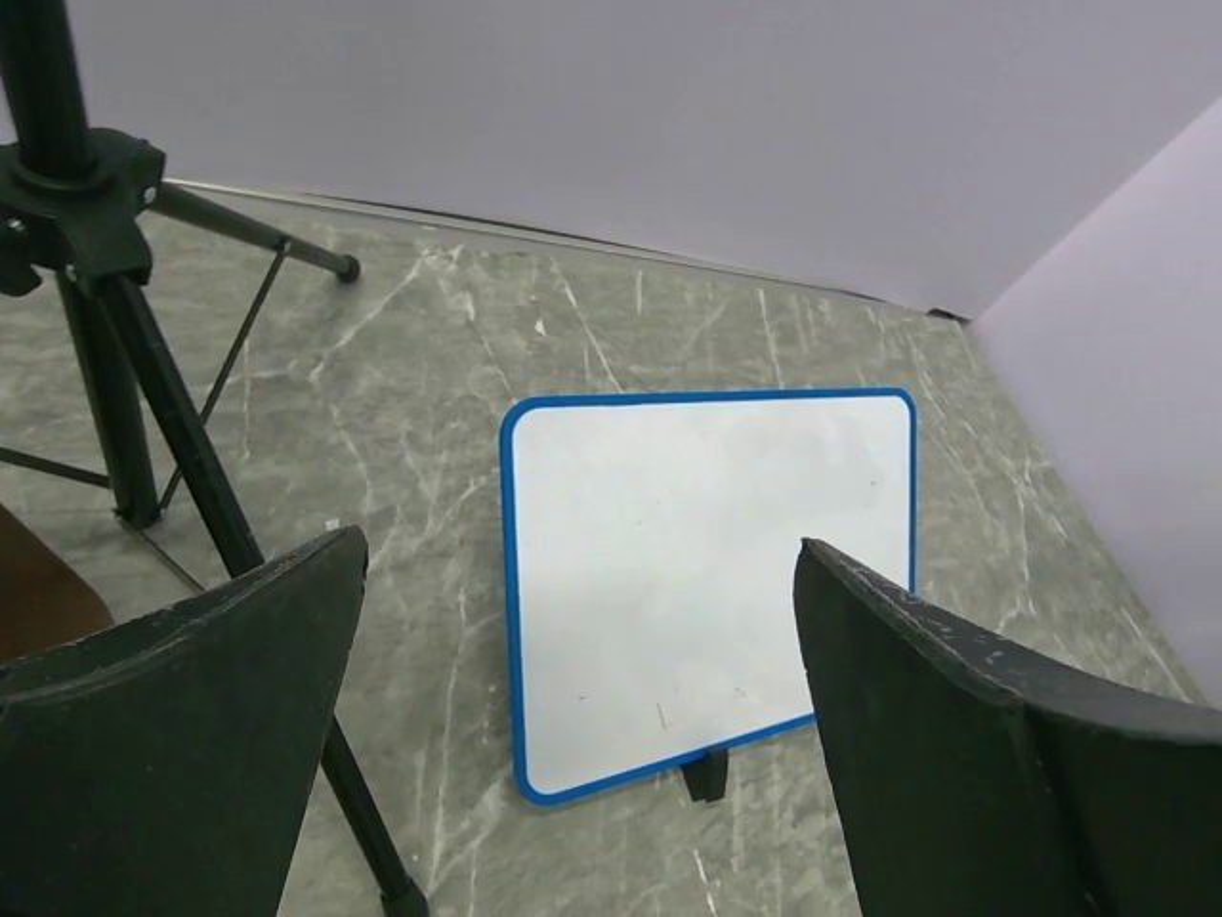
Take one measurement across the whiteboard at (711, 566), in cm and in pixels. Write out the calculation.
Real size ≈ 20.6 cm
Edges: (707, 393), (717, 747)
Apparent size = √((717 - 707)² + (747 - 393)²) = 354 px
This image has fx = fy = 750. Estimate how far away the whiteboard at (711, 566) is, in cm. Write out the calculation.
Distance from the camera = focal length × real size / apparent size = 750 × 20.6 / 354 = 43.6 cm
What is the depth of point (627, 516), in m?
0.400
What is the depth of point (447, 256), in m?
0.621
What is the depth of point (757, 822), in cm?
44.8
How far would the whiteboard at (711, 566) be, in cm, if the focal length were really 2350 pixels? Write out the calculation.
Distance from the camera = focal length × real size / apparent size = 2350 × 20.6 / 354 = 136.8 cm
